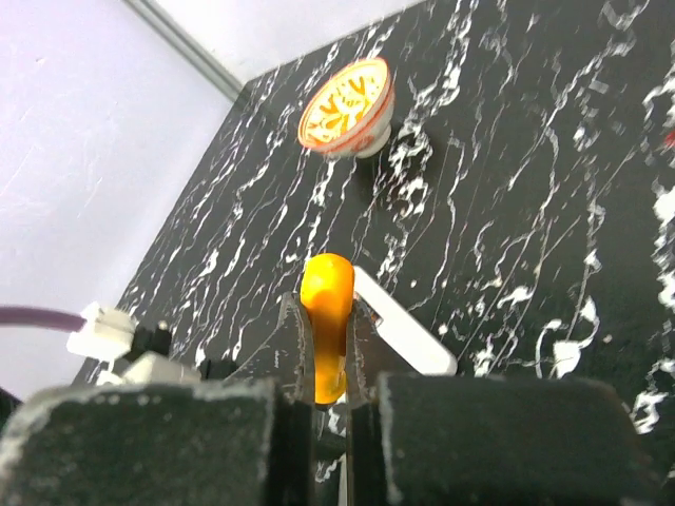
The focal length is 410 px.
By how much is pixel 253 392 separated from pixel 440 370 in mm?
239

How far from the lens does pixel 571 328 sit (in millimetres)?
238

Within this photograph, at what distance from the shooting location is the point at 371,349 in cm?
9.6

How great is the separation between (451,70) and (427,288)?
0.255 meters

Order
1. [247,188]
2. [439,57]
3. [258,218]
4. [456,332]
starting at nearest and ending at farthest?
[456,332] → [439,57] → [258,218] → [247,188]

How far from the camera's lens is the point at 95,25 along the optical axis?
682mm

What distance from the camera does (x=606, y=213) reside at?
0.843ft

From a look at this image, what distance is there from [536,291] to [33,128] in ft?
2.415

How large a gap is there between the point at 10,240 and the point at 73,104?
23.7 cm

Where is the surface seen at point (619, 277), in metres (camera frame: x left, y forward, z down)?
(-0.159, 0.235, 0.012)

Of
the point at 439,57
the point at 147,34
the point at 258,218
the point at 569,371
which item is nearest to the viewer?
the point at 569,371

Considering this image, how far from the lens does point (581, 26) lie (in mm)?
349

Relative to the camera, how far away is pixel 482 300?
281 millimetres

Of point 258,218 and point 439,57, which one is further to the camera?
point 258,218

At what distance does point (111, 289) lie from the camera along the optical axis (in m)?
0.706

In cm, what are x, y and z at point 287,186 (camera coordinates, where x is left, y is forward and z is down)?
(6.9, 52.5, -9.1)

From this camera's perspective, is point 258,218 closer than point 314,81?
Yes

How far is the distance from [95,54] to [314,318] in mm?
780

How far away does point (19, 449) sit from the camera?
33 mm

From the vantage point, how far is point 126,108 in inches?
28.33

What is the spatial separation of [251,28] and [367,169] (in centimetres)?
45.4

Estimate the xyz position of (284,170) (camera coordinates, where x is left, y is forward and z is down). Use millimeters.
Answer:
(77, 553, -117)

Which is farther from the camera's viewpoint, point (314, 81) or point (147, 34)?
point (147, 34)
